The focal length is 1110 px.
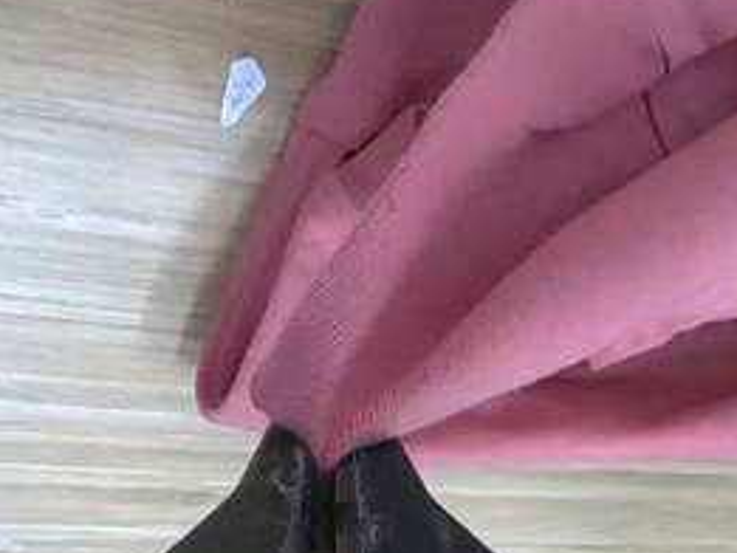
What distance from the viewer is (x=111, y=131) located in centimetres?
24.2

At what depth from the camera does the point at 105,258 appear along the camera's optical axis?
0.832 ft

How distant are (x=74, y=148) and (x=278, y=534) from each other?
16.4 cm

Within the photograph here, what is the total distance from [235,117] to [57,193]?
43 mm

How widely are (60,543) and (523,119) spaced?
0.158 metres

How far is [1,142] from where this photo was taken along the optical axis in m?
0.234

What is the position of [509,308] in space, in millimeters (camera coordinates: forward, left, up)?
(213, -27, -6)

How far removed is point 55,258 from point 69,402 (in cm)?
3.8

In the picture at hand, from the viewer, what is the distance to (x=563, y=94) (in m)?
0.275

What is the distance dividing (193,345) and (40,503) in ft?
0.182

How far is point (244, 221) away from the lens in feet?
0.860

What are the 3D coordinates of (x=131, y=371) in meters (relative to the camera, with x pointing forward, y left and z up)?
(0.268, 0.057, -0.023)

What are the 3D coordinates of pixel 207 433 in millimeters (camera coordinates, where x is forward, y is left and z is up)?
(283, 41, -40)

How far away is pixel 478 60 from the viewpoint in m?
0.261

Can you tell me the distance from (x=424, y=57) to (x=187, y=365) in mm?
94

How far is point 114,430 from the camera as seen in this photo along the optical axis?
10.76 inches

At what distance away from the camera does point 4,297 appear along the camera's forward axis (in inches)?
9.80

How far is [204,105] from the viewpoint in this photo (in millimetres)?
247
